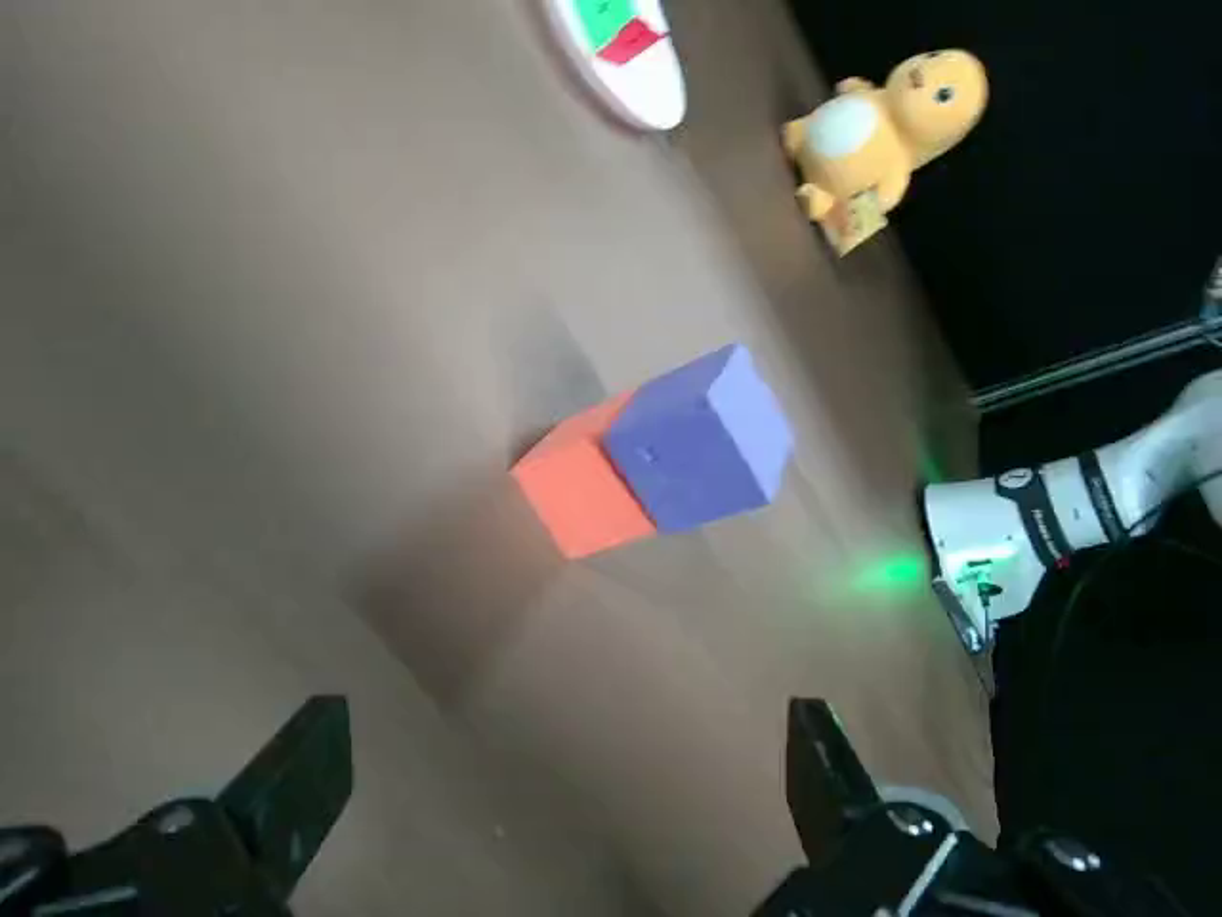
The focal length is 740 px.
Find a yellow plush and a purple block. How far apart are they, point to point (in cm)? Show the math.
Yellow plush: pixel (860, 148), depth: about 90.2 cm
Purple block: pixel (697, 444), depth: about 33.0 cm
Difference across the image: about 46.4 cm
Depth difference = 90.2 - 33.0 = 57.2 cm
Total distance = sqrt(difference across the image^2 + depth difference^2) = sqrt(46.4^2 + 57.2^2) = 73.7 cm
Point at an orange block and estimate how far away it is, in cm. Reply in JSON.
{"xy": [583, 501], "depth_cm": 37.6}
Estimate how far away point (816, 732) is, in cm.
12.3
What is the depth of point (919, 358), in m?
1.250
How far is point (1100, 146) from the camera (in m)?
1.230
